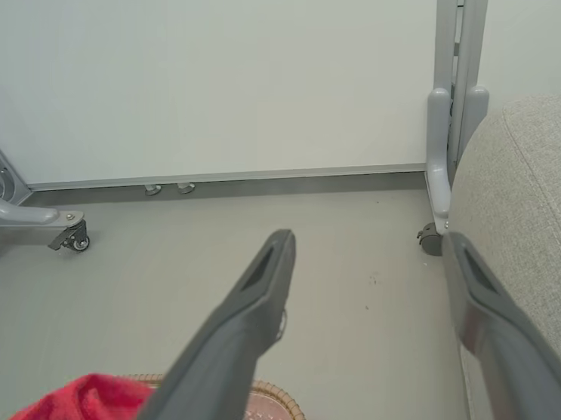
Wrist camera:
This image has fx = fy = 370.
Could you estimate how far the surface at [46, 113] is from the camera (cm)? 83.5 cm
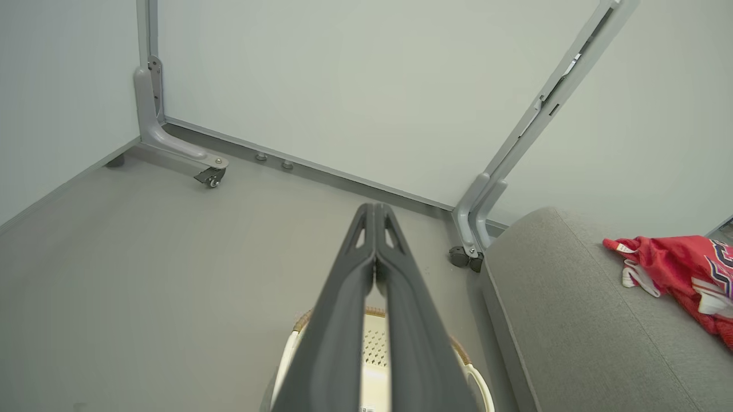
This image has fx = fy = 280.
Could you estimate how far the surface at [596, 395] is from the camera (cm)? 38.6 cm
